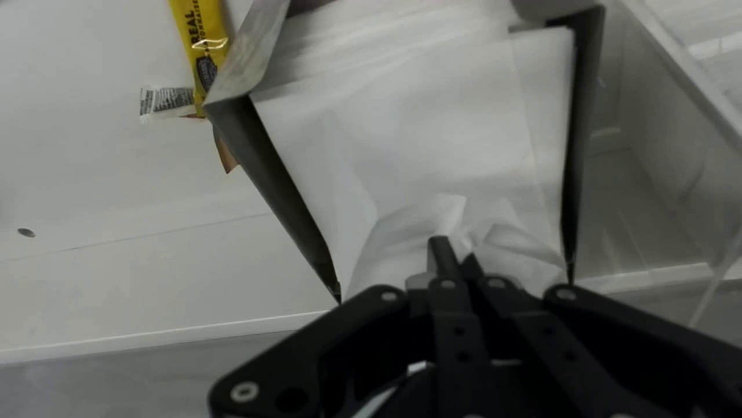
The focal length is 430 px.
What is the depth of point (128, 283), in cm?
36.3
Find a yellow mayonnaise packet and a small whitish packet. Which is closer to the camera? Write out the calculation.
Yellow mayonnaise packet: at (202, 28), depth ≈ 23.6 cm
Small whitish packet: at (166, 102), depth ≈ 26.0 cm
Depths: 23.6 < 26.0
Closer: yellow mayonnaise packet
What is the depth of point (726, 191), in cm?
18.3
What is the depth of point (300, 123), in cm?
17.9
